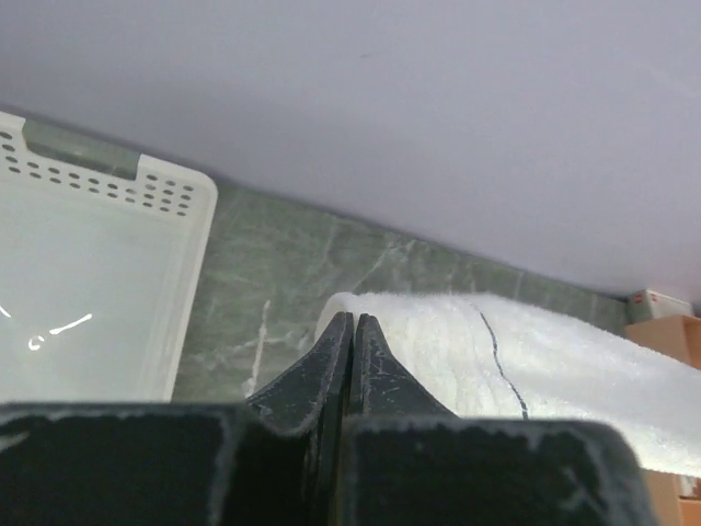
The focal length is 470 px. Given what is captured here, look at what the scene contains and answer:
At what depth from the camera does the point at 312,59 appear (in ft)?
1.191

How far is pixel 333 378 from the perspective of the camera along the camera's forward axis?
9.1cm

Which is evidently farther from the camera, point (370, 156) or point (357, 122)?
point (370, 156)

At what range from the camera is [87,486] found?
0.031 metres

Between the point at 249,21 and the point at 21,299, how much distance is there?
0.943 feet

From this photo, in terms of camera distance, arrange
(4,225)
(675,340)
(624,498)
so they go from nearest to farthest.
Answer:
(624,498), (4,225), (675,340)

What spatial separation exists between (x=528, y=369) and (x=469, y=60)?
0.234 metres

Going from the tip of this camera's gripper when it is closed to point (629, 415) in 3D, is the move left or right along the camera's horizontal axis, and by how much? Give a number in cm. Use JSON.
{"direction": "right", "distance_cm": 14.5}

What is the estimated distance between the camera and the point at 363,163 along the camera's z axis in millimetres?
474

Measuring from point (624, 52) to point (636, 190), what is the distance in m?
0.191

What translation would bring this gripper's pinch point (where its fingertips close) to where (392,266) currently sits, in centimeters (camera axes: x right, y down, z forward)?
(4.8, -1.4, 41.2)

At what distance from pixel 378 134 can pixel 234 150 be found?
14.5 centimetres

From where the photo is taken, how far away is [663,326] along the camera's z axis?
2.135 feet

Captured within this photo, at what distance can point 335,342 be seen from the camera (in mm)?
111

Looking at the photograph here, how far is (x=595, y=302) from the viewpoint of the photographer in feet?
2.282

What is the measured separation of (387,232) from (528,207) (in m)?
0.166

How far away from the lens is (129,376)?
412mm

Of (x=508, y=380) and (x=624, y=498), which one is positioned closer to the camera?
(x=624, y=498)

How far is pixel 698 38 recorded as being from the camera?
12.16 inches

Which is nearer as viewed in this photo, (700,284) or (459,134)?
(459,134)

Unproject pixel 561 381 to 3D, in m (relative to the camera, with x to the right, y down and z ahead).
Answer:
(0.110, 0.062, 0.240)

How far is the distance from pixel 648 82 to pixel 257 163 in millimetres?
354

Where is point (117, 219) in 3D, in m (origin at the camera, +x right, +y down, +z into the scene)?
(-0.215, -0.040, 0.450)

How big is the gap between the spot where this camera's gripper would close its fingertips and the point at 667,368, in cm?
20.5

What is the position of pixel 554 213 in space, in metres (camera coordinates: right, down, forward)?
(0.232, -0.057, 0.524)

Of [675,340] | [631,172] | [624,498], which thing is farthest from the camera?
[675,340]

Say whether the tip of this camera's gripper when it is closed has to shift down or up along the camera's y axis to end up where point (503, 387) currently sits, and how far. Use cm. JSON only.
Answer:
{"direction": "down", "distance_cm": 4.5}
